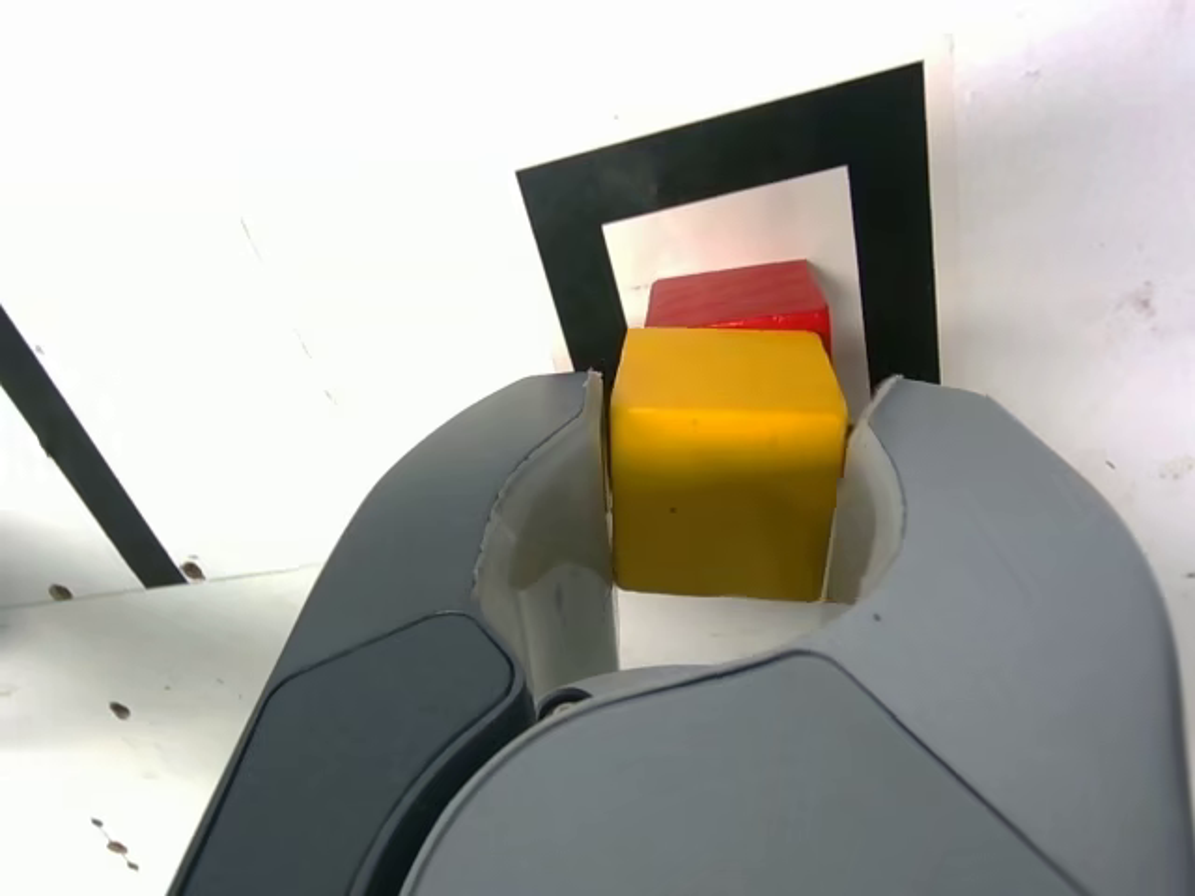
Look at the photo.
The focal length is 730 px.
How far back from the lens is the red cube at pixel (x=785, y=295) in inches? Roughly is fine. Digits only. 7
